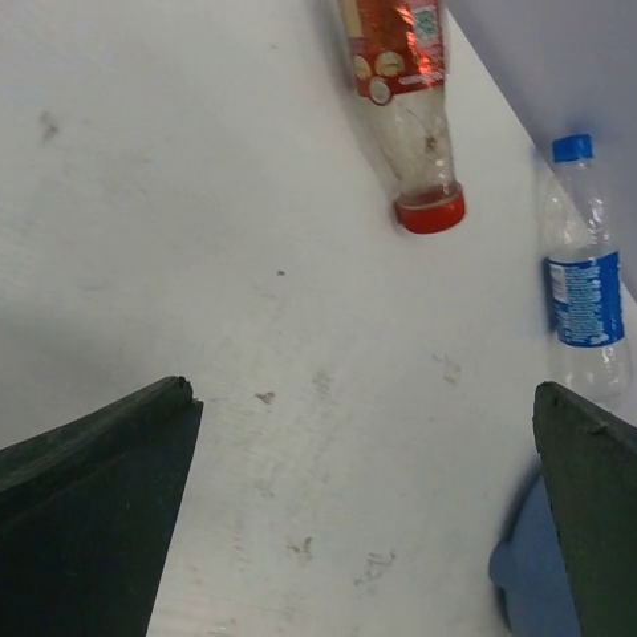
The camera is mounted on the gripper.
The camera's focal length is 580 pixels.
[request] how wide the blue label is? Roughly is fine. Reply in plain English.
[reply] Best guess: 2 inches.
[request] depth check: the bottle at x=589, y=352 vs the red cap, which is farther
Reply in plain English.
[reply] The bottle is the more distant one.
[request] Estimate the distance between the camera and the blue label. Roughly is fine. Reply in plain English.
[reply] Close to 18 inches.
